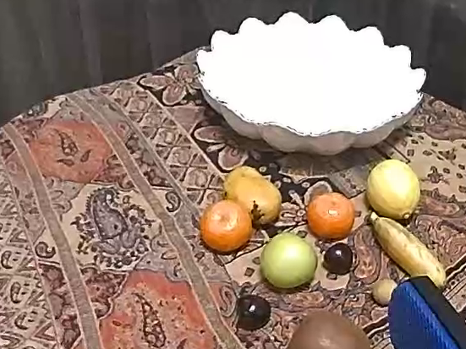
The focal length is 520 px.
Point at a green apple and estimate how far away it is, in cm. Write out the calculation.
Location: (288, 259)
Edge pixels: (289, 231), (289, 291)
Size in pixels = 291 - 231 = 60 px
Actual size ~ 5.1 cm
Distance = focal length * actual size / size in pixels = 520 * 5.1 / 60 = 44.2 cm
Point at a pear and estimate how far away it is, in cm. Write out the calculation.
Location: (254, 193)
Edge pixels: (229, 175), (278, 215)
Size in pixels = sqrt((278 - 229)**2 + (215 - 175)**2) = 63 px
Actual size ~ 6.3 cm
Distance = focal length * actual size / size in pixels = 520 * 6.3 / 63 = 52.0 cm
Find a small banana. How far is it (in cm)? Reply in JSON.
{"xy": [408, 250], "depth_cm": 42.4}
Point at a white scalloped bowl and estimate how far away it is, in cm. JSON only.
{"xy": [309, 83], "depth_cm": 69.2}
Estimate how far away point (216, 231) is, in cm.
46.0
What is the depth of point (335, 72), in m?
0.699
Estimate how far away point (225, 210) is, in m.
0.467
